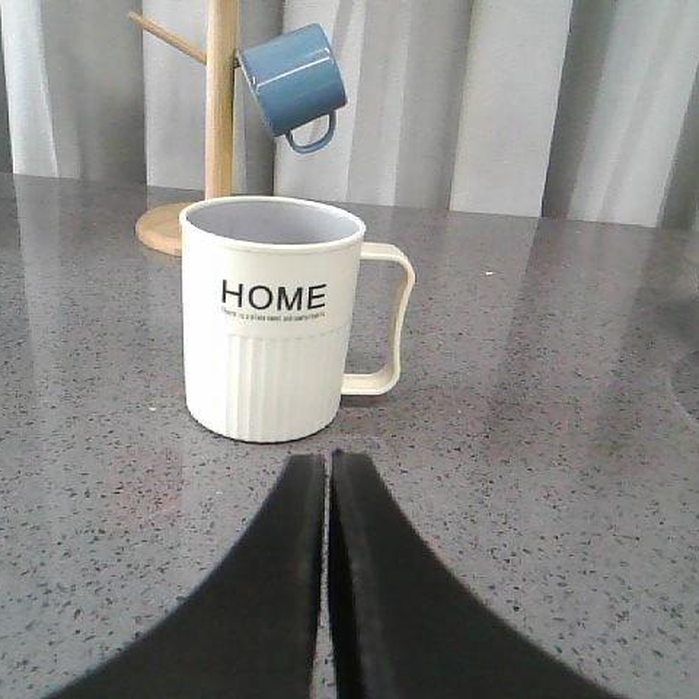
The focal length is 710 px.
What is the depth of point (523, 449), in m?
0.343
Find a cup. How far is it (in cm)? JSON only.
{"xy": [273, 262], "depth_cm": 28.6}
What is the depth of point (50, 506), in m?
0.280
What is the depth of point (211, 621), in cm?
6.9
